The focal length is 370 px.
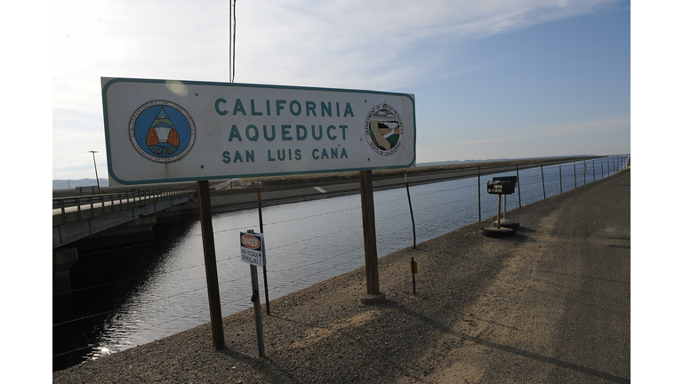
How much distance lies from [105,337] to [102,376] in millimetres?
5085

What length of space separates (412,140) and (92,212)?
17.5 metres

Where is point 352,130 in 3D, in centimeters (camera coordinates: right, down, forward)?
(23, -125, 752)

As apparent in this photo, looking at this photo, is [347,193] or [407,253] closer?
[407,253]

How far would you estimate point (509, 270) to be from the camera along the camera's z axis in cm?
948

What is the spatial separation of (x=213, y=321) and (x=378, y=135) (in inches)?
185

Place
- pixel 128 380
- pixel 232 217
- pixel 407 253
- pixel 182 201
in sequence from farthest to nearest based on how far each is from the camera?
pixel 182 201, pixel 232 217, pixel 407 253, pixel 128 380

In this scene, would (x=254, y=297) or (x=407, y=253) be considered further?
(x=407, y=253)

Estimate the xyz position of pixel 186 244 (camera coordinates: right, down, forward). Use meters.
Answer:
(-10.63, 3.62, 25.42)

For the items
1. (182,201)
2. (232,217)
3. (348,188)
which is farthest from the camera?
(348,188)

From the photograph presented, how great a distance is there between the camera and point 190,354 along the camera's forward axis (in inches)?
236

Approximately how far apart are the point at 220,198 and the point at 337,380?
48.6m

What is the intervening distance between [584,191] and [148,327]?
28.4 meters

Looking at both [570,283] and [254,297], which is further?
[570,283]

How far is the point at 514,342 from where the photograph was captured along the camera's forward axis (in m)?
5.62

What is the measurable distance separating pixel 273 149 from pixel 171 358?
3.79 m

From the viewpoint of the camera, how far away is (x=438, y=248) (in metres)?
12.3

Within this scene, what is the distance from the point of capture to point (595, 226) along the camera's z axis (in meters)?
14.4

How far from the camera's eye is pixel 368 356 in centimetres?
538

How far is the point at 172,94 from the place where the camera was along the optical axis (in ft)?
18.9

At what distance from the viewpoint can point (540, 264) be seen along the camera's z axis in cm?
984

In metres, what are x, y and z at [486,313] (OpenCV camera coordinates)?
(2.67, 2.24, 6.85)

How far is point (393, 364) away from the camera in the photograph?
17.0ft
